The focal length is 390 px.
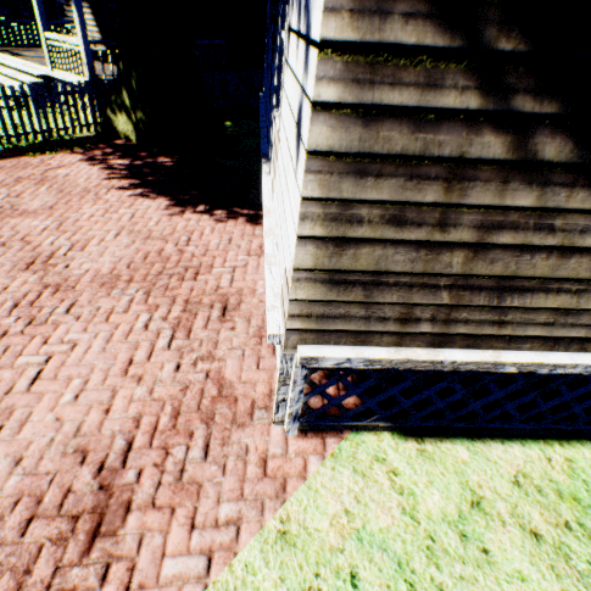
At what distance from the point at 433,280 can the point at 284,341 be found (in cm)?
105

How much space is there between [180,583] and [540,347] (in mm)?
2915

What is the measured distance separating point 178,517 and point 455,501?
209 centimetres

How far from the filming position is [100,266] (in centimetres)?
512

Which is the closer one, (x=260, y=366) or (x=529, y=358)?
(x=529, y=358)

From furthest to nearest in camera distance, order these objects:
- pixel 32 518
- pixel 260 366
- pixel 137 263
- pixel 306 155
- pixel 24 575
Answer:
pixel 137 263 > pixel 260 366 > pixel 32 518 > pixel 24 575 > pixel 306 155

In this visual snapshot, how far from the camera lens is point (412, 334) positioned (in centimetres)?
279

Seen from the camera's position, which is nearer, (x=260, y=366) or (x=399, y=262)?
(x=399, y=262)

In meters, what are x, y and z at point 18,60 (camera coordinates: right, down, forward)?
(-9.71, -8.26, 12.74)

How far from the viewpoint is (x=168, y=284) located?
4.95 metres

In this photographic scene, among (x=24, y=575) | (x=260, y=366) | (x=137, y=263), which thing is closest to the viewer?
(x=24, y=575)

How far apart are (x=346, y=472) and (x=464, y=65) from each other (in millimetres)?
2858

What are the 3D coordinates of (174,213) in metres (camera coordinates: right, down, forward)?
(-2.12, -1.43, 6.61)

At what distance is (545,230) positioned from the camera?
7.81ft

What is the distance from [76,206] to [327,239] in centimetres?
595

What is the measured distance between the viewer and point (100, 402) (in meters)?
3.42

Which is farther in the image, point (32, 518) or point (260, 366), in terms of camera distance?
point (260, 366)

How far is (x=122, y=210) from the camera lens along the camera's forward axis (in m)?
6.54

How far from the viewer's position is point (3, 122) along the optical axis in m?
8.27

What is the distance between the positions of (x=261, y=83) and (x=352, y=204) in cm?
1352

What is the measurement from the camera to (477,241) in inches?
93.8

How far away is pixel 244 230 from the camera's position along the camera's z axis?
6.35m

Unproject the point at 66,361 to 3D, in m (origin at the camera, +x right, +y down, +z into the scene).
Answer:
(-2.30, 0.66, 3.75)
